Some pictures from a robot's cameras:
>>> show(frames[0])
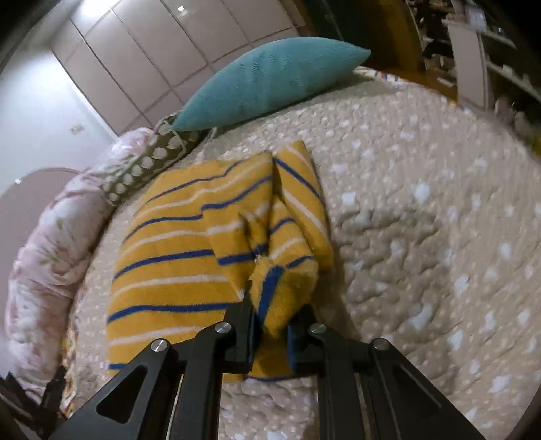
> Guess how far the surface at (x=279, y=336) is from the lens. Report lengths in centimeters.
Close to 8.4cm.
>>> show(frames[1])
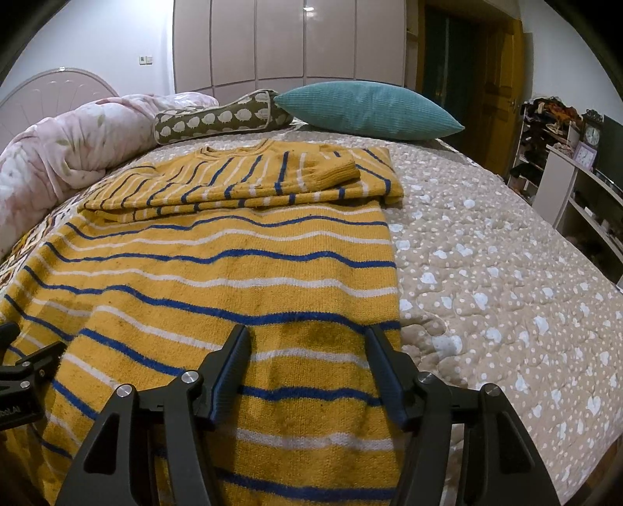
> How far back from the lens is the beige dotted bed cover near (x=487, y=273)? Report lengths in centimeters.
Around 14.9cm.
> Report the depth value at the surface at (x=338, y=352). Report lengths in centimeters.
Roughly 10.4cm.
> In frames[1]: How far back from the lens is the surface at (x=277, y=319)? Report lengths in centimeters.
Estimated at 11.7cm.
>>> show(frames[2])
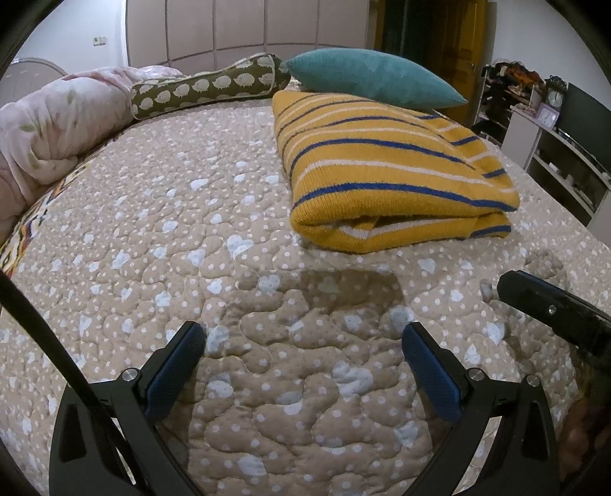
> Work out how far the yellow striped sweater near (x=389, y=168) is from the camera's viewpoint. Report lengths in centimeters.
The depth is 12.4cm.
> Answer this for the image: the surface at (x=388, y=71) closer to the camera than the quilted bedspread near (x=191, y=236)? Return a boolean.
false
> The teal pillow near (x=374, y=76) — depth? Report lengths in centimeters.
About 38.2cm from the camera.
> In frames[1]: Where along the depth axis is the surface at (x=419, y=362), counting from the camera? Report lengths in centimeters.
Roughly 10.6cm.
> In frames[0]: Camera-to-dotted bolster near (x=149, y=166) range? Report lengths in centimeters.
Around 47.0cm.
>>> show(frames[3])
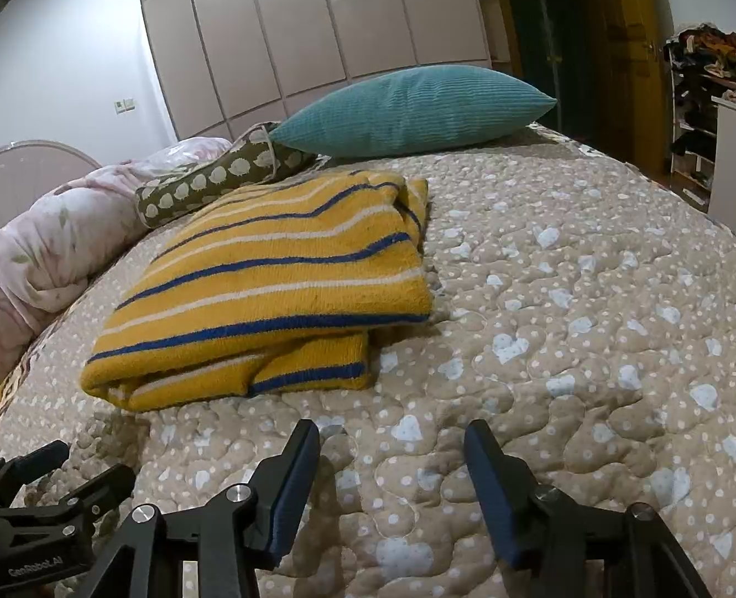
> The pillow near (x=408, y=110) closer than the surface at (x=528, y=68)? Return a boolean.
true
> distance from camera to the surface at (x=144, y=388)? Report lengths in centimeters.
It's about 16.4cm away.
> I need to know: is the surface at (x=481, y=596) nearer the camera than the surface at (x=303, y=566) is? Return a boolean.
true
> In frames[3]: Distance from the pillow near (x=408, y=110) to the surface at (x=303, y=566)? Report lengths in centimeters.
Around 51.1cm.
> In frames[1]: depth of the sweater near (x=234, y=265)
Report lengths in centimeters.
Maybe 14.5cm.
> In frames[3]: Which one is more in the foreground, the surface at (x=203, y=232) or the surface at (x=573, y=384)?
The surface at (x=573, y=384) is nearer the lens.
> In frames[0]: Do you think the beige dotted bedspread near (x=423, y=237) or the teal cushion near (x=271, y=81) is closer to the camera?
That would be the beige dotted bedspread.
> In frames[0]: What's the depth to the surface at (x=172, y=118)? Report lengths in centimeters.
Its depth is about 41.4cm.
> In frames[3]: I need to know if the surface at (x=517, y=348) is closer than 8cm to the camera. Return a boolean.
false
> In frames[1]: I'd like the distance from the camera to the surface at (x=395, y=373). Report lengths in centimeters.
The camera is 7.7cm from the surface at (x=395, y=373).
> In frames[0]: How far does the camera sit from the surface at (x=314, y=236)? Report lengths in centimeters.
Close to 14.3cm.
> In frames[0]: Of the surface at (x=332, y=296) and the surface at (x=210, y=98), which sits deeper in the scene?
The surface at (x=210, y=98) is farther.
